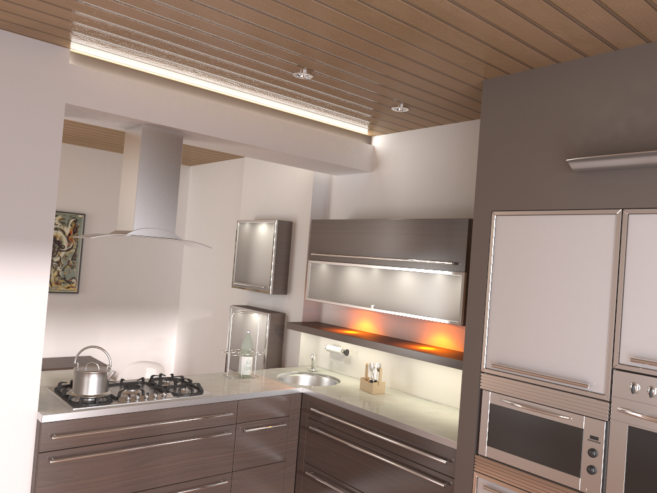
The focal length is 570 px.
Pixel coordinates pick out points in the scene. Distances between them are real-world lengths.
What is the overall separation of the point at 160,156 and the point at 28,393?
1401mm

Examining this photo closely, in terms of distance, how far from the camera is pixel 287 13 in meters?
2.22

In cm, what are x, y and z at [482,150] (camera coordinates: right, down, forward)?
(75, -47, 278)

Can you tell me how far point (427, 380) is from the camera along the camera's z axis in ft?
12.1

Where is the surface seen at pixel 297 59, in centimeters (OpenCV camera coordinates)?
(-15, -90, 272)

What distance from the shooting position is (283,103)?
3.53 m

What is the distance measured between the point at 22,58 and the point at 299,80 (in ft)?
4.41

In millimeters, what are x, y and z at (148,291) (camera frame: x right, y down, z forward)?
(-1956, 485, 6184)

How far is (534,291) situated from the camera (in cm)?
253

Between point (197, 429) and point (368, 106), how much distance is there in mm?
2154

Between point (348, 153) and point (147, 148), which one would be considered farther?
point (348, 153)

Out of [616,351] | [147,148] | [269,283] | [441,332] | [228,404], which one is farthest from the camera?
[269,283]

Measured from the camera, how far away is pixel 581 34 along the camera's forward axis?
2.20m

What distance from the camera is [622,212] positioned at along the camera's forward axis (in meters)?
2.27

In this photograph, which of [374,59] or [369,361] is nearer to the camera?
[374,59]

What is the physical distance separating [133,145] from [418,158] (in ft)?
6.03

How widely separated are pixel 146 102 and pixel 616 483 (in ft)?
9.34

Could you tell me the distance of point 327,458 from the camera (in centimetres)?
352

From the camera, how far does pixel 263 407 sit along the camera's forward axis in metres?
3.56

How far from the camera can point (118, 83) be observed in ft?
9.82

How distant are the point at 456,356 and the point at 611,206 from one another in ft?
4.38

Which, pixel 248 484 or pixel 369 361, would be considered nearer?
pixel 248 484

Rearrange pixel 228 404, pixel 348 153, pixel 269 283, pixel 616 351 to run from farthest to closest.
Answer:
pixel 269 283, pixel 348 153, pixel 228 404, pixel 616 351
